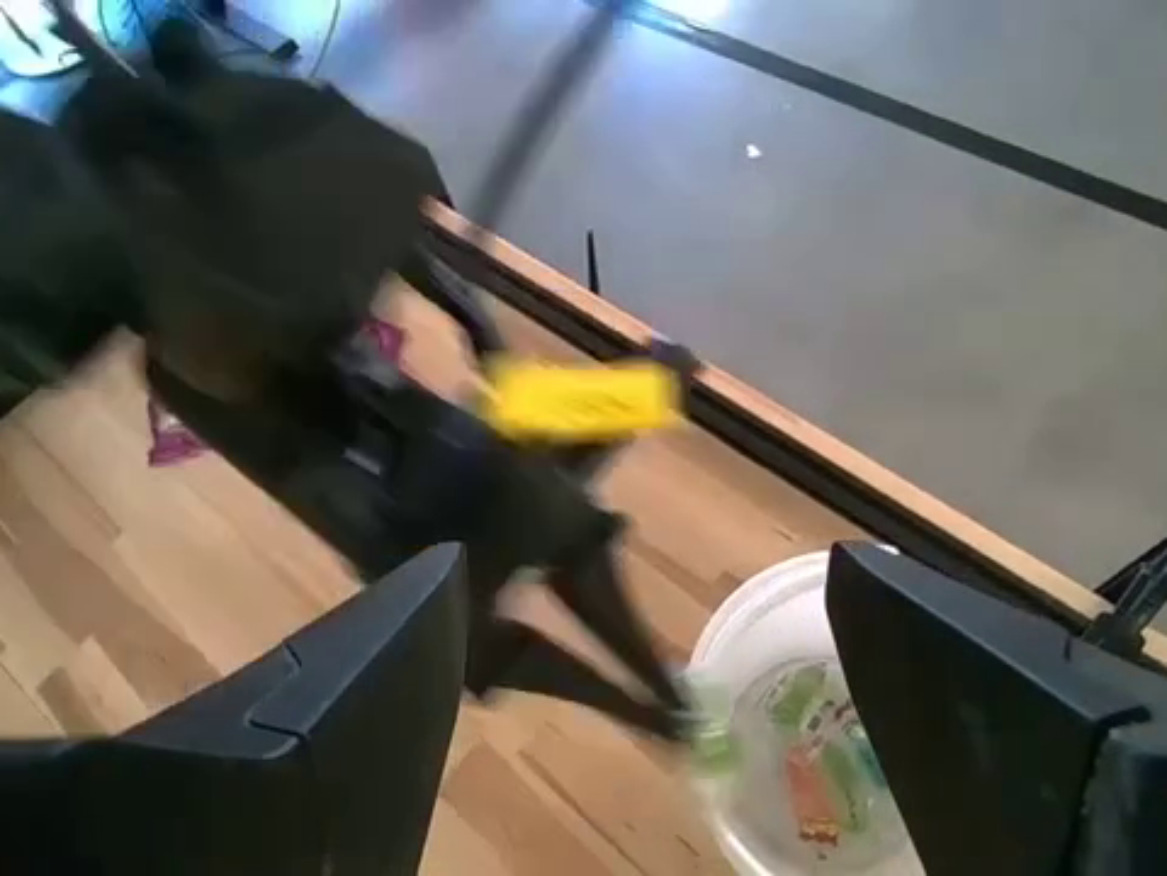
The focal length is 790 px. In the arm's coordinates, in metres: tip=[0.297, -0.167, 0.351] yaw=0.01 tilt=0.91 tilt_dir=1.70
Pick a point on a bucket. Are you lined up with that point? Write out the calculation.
Bucket: pixel (813, 777)
Spot straight below the gripper: (715, 822)
Error right in the image ≈ 0.052 m
Error up in the image ≈ 0.019 m
Image right, in the arm's axes = (cos(yaw), sin(yaw)) = (cos(0.01), sin(0.01)) = (1.000, 0.010)
Image up, in the arm's axes = (-sin(yaw), cos(yaw)) = (-0.010, 1.000)
Move = error right * image right + error up * image up = 0.052 * (1.000, 0.010) + 0.019 * (-0.010, 1.000) = (0.052, 0.020) m
Goal = tip + move = (0.297, -0.167) + (0.052, 0.020) = (0.349, -0.147) m
Length of the move = sqrt(0.052^2 + 0.020^2) = 0.056 m
Lined up (within 0.02 m)? 0.056 >= 0.02, so no
